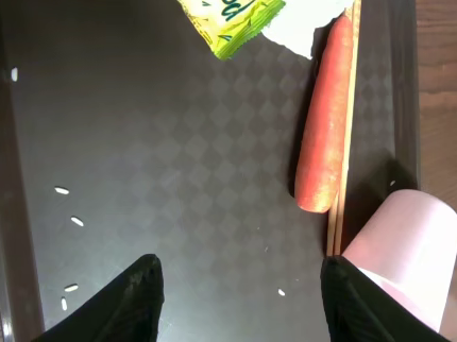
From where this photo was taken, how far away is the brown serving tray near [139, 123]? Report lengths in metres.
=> It's roughly 0.191 m from the lens.
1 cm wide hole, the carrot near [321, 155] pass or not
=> No.
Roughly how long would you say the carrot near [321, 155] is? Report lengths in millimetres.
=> Approximately 138 mm.
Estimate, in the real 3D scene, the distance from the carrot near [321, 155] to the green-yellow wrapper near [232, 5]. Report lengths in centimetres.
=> I'd say 11.0 cm.
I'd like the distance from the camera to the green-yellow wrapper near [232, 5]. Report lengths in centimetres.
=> The depth is 20.8 cm.
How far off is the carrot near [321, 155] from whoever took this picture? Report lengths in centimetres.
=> It's roughly 22.9 cm from the lens.
